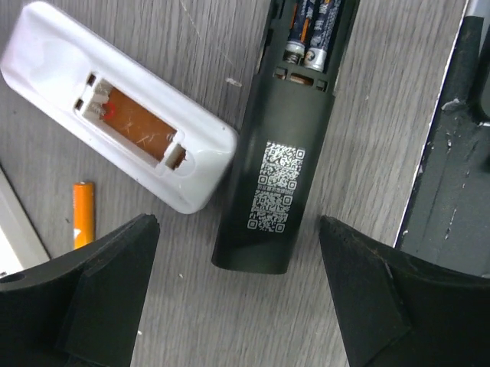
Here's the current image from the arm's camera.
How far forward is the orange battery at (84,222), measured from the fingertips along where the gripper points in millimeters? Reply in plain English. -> I'd say 11 millimeters.
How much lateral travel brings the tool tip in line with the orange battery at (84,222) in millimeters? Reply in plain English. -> 88 millimeters left, approximately.
